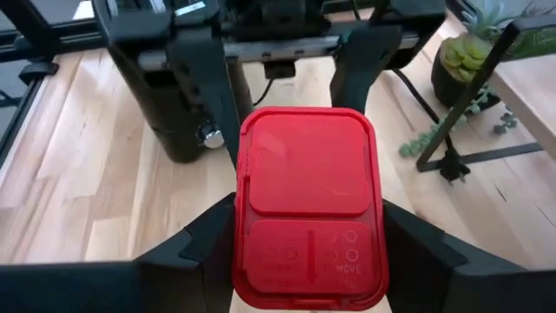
Work out whether the surface at [178, 200] or the surface at [283, 118] is the more distant one.

surface at [178, 200]

Work out whether the surface at [270, 287] or the surface at [506, 170] is the more distant one.

surface at [506, 170]

Work out whether the surface at [14, 128] or the red-lidded patterned rectangular spice tin @ [309, 204] is the more distant one.

surface at [14, 128]

Any idea how far the red-lidded patterned rectangular spice tin @ [309, 204] is from the surface at [380, 203]? Give it in centimeters.

2.3

the depth at the surface at [265, 283]? Give it in centimeters.

7.9

What's the distance from my viewpoint to the surface at [380, 203]? Give it in centimeters.

8.9

